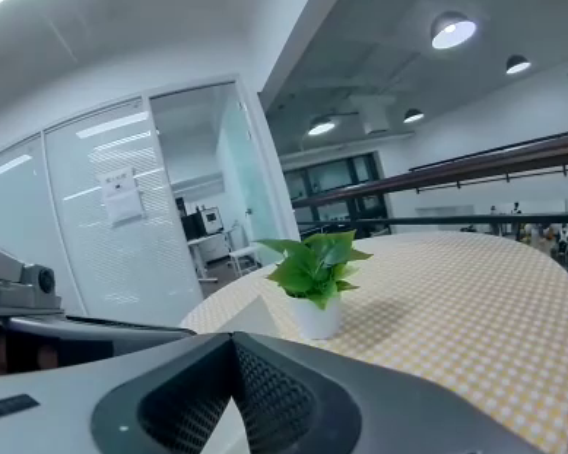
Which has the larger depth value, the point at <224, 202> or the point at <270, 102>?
point at <224, 202>
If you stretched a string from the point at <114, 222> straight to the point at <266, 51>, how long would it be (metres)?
2.03
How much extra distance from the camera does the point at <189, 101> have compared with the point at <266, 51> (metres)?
0.29
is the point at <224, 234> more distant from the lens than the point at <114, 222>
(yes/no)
Yes
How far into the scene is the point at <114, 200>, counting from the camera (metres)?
1.53
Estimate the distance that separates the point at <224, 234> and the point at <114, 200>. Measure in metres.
2.55
